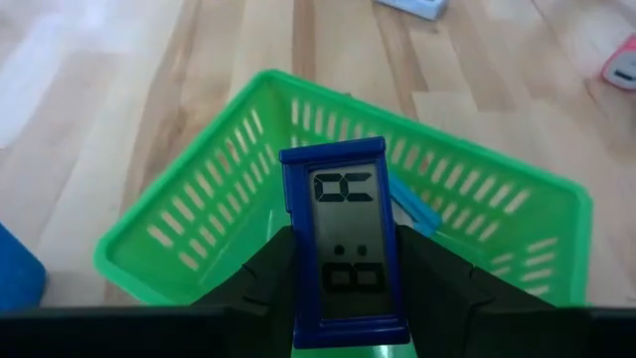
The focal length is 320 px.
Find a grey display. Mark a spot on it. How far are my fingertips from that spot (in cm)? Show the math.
Where the fingertips would meet: at (350, 238), depth ~ 11.0 cm
Grey display: at (346, 242), depth ~ 9.3 cm
Ahead = object depth - fingertip depth = 9.3 - 11.0 = -1.7 cm
Right of the fingertips ~ -0.3 cm
Down from the fingertips ~ -0.2 cm
Distance = sqrt(ahead**2 + right**2 + down**2) = sqrt((-1.7)**2 + (-0.3)**2 + (-0.2)**2) = 1.7 cm
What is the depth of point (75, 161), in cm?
19.5
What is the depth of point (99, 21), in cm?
27.3
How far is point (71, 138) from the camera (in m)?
0.204
